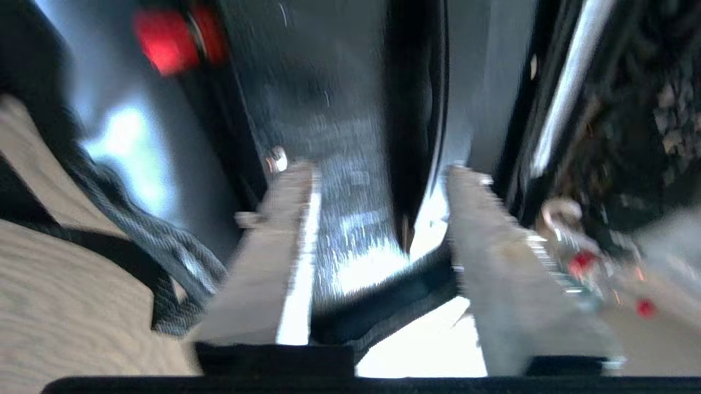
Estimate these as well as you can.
In this image, the depth of the spot at pixel (653, 292) is roughly 60.7cm.
